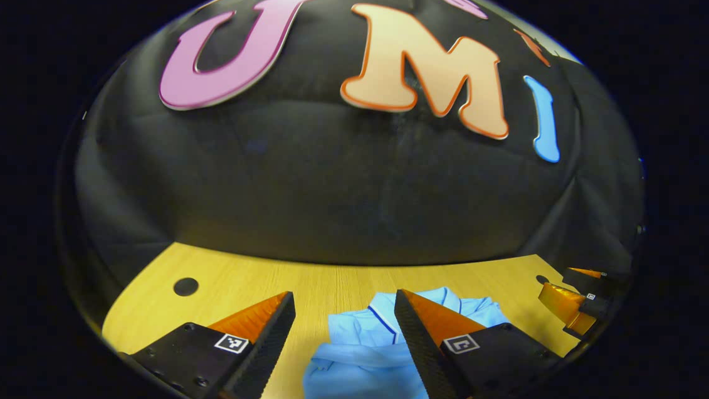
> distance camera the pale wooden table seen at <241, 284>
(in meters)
0.277 meters
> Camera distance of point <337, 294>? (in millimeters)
297 millimeters
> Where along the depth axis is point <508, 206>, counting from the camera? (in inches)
13.9 inches
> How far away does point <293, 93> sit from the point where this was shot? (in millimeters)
236 millimeters
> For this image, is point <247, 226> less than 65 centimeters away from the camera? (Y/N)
Y
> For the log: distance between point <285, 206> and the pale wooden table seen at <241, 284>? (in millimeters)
179 millimeters
